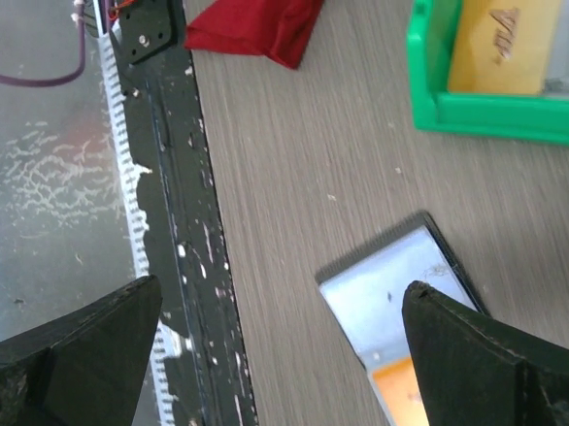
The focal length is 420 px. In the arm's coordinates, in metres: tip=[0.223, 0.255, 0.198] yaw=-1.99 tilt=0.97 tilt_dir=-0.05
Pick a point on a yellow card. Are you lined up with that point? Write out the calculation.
Yellow card: at (506, 31)
Going straight down, the gripper lands at: (396, 263)
Gap right in the picture ≈ 0.072 m
Gap up in the picture ≈ 0.143 m
Picture right, in the arm's axes = (cos(yaw), sin(yaw)) = (cos(-1.99), sin(-1.99)) = (-0.407, -0.913)
Picture up, in the arm's axes = (-sin(yaw), cos(yaw)) = (0.913, -0.407)
Move = gap right × picture right + gap up × picture up = 0.072 × (-0.407, -0.913) + 0.143 × (0.913, -0.407) = (0.101, -0.124) m
Target = tip + move = (0.223, 0.255) + (0.101, -0.124) = (0.324, 0.131) m
Length of the move = √(0.101² + (-0.124)²) = 0.160 m
Lined up (within 0.02 m)? 0.160 ≥ 0.02, so no
